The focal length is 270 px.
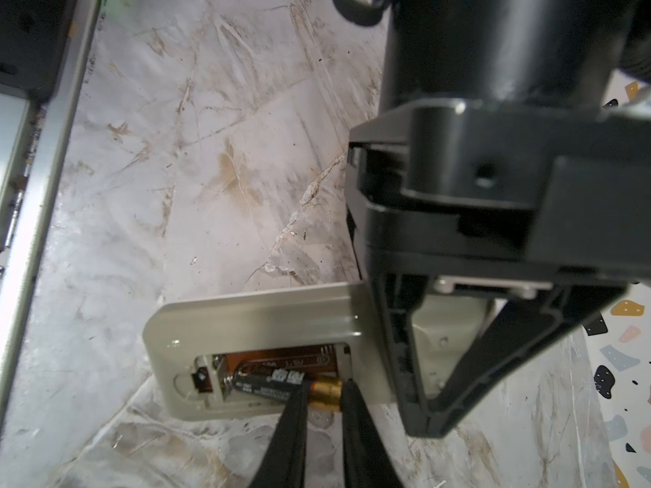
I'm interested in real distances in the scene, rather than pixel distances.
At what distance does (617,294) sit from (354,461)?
0.074 meters

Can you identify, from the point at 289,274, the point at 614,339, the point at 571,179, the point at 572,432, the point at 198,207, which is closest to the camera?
the point at 571,179

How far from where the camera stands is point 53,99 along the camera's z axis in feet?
0.577

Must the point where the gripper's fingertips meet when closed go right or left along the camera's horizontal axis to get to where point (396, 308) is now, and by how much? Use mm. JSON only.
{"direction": "right", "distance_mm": 20}

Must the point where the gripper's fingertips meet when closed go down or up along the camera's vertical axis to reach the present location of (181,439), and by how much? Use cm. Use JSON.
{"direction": "down", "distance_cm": 6.4}

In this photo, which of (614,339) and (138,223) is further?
(614,339)

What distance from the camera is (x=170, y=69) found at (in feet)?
0.714

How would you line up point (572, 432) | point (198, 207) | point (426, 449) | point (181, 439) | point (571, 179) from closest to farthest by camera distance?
point (571, 179) → point (181, 439) → point (198, 207) → point (426, 449) → point (572, 432)

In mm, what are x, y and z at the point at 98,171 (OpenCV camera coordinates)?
(-149, -45, 180)

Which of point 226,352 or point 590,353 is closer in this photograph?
point 226,352

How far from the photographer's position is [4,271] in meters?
0.150

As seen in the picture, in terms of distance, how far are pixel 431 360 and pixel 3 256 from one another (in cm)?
22.4

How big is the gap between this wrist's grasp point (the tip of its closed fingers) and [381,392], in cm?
2.4

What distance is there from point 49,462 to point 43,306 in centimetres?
7.5

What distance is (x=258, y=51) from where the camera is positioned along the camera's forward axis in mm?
264

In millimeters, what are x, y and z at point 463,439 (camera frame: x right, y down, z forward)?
(143, 190, 287)

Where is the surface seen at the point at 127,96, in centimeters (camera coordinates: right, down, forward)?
(-14.4, -10.1, 19.8)

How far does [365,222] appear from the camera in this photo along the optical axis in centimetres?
6.5

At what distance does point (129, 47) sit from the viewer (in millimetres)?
206

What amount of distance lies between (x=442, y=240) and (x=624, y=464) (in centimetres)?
69.5

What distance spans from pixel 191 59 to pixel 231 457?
0.934ft

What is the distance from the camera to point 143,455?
16.1 centimetres

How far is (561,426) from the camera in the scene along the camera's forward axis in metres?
0.383

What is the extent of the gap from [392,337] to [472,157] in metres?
0.056

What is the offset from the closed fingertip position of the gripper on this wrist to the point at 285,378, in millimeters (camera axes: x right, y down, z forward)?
(-13, -4, 5)

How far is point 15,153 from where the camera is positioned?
162 mm

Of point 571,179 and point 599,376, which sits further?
point 599,376
